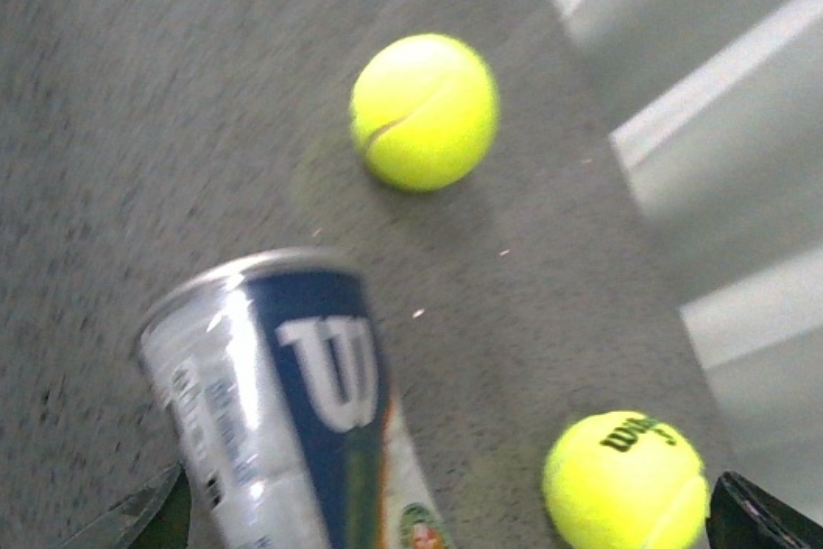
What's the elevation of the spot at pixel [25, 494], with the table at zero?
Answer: Its height is 0.0 inches.
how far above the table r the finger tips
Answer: I'd estimate 5.0 inches.
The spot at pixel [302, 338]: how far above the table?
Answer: It's 3.1 inches up.
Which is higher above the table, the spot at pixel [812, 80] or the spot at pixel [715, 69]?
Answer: The spot at pixel [812, 80] is higher.
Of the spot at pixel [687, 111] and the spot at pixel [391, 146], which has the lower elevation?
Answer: It's the spot at pixel [391, 146].
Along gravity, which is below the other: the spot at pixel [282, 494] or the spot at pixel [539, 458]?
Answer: It's the spot at pixel [539, 458].
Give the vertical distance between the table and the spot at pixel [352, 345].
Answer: It's 3.0 inches up.
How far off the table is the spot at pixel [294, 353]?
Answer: It's 3.1 inches up.
